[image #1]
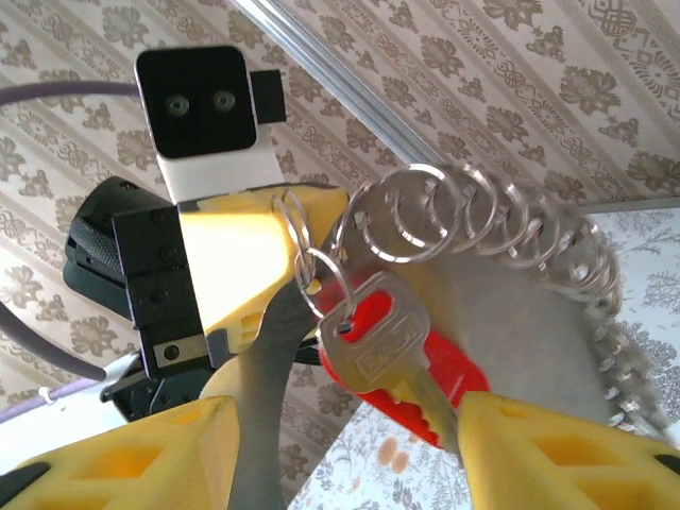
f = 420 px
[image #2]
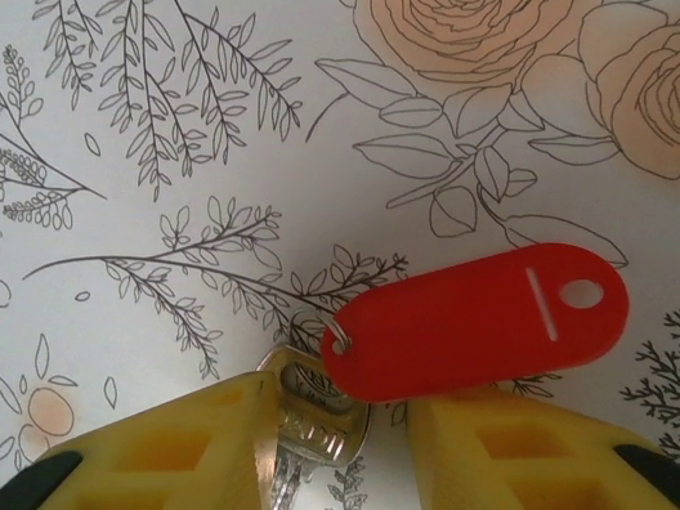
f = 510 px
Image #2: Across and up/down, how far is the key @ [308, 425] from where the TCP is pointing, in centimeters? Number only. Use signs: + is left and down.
+0.7, +0.8
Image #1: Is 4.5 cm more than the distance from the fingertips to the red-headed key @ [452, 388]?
yes
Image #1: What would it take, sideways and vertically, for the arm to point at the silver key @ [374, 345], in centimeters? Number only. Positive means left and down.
-0.6, -1.4
